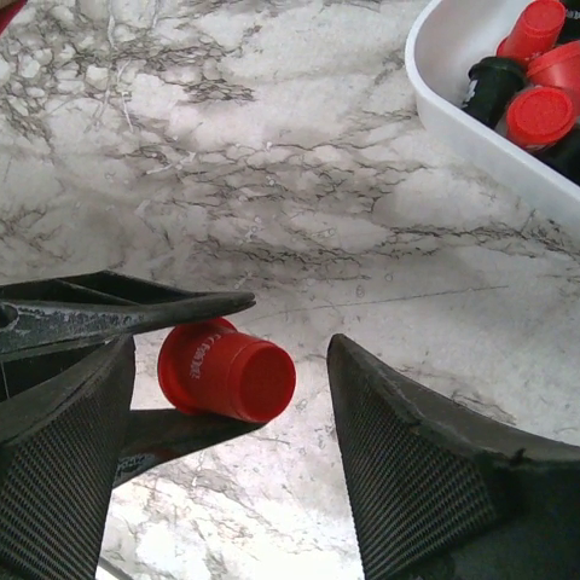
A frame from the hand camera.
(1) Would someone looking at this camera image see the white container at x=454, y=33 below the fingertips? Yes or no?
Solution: No.
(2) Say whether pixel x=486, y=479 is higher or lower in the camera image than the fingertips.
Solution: Lower.
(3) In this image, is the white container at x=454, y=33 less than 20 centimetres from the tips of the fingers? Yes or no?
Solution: No.
